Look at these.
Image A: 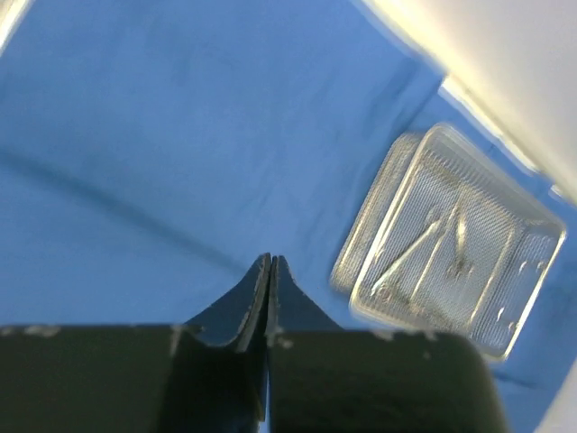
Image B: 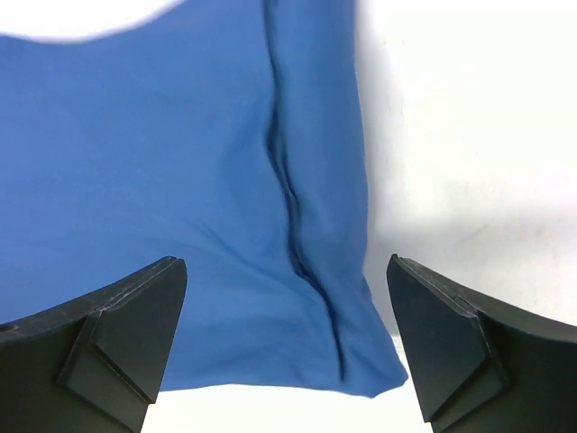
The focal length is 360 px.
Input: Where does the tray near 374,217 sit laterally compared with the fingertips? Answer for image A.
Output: right: 111 millimetres
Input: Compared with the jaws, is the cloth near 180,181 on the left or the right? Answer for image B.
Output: left
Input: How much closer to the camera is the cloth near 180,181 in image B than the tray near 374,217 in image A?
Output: 141 millimetres
